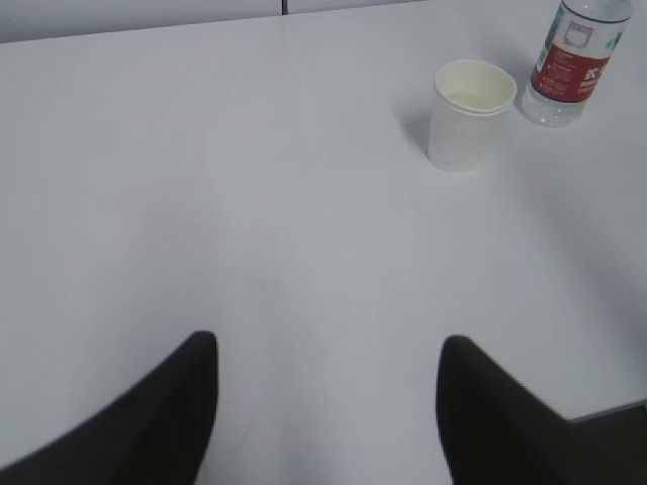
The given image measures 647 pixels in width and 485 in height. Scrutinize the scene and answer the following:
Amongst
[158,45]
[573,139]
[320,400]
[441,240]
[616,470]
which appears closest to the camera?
[616,470]

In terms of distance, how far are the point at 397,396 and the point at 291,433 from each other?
0.076m

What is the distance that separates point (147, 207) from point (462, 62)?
0.315 meters

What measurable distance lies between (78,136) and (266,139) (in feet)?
0.630

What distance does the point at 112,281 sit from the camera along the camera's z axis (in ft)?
1.308

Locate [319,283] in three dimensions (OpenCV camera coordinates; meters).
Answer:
(-0.003, 0.046, 0.401)

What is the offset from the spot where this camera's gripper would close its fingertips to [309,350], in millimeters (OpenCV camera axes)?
(-12, 59, 242)

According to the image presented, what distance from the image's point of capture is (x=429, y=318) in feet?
1.252

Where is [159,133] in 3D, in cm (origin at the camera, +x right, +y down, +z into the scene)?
(-17.1, -9.6, 52.0)

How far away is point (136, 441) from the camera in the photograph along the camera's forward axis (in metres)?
0.074

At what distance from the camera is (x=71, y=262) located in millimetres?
410

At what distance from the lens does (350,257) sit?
0.419 m

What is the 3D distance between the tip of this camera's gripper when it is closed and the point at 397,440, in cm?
23.3

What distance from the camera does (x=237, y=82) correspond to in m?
0.585

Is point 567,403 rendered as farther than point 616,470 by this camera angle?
Yes

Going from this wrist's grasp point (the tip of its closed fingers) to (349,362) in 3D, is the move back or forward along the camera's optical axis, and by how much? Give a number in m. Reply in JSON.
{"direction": "forward", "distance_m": 0.237}

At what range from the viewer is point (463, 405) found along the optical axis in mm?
102

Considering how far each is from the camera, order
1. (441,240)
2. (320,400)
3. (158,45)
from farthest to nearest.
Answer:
(158,45) → (441,240) → (320,400)

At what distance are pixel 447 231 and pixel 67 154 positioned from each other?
375 millimetres

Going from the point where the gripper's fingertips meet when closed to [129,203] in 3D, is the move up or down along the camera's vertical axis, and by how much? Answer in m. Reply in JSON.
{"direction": "up", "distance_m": 0.052}

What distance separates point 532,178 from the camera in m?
0.486

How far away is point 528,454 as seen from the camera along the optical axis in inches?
2.95

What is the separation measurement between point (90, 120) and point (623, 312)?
0.531m

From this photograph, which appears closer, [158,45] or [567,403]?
[567,403]

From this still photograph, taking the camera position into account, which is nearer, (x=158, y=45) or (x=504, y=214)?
(x=504, y=214)

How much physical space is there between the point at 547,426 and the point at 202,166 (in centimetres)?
44.6

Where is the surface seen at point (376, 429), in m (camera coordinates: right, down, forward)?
(0.035, 0.133, 0.327)
